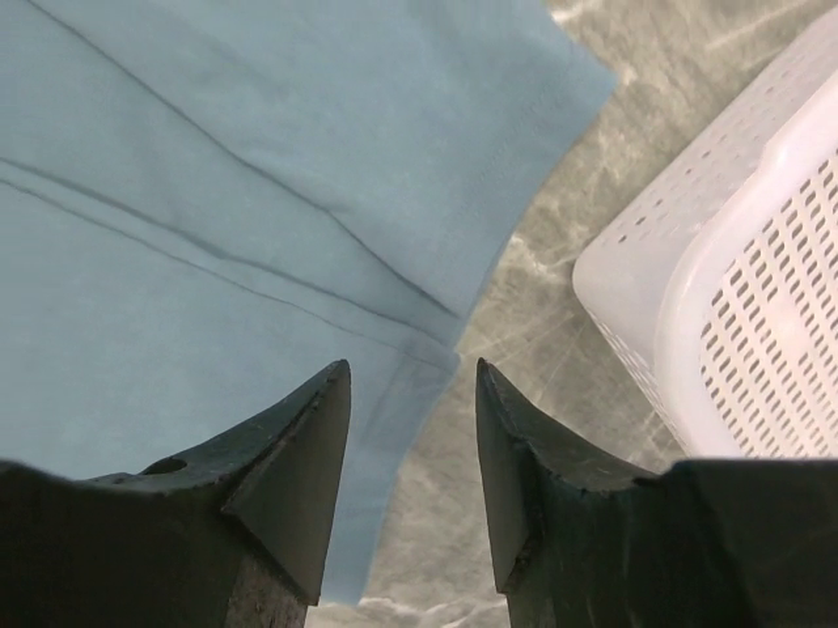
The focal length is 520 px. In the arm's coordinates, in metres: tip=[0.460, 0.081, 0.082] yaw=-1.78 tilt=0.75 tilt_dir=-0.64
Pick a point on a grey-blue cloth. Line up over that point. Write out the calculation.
Grey-blue cloth: at (257, 192)
Where the gripper would land: (359, 325)
Offset right in the image ≈ -0.037 m
Offset up in the image ≈ 0.052 m
Image right, in the arm's axes = (cos(yaw), sin(yaw)) = (cos(-1.78), sin(-1.78)) = (-0.208, -0.978)
Image up, in the arm's axes = (-sin(yaw), cos(yaw)) = (0.978, -0.208)
Move = offset right * image right + offset up * image up = -0.037 * (-0.208, -0.978) + 0.052 * (0.978, -0.208) = (0.059, 0.025) m
Goal = tip + move = (0.460, 0.081) + (0.059, 0.025) = (0.519, 0.106) m
Length of the move = sqrt(0.059^2 + 0.025^2) = 0.064 m
Lined up already (within 0.02 m)? 0.064 >= 0.02, so no
